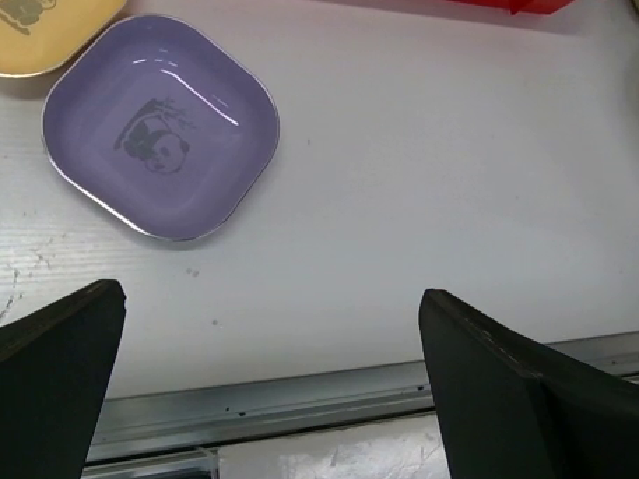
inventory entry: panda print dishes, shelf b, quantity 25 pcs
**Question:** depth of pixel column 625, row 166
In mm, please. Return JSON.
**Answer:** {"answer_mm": 583}

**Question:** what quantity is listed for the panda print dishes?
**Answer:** the listed quantity is 25 pcs.

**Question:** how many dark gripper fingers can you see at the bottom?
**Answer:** two of them

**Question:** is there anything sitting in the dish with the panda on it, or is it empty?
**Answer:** it's empty, with just the printed panda design showing.

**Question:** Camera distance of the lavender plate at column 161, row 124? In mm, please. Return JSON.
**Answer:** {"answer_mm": 401}

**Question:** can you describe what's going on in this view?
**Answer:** a purple dish with a panda print sits on a worn white surface, with part of a yellow dish beside it in the top left corner. something red pokes in at the top edge, and a metal rail runs along the near edge of the surface. two dark gripper fingers reach in from the bottom corners.

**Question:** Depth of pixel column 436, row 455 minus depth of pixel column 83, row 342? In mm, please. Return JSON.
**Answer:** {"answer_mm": 328}

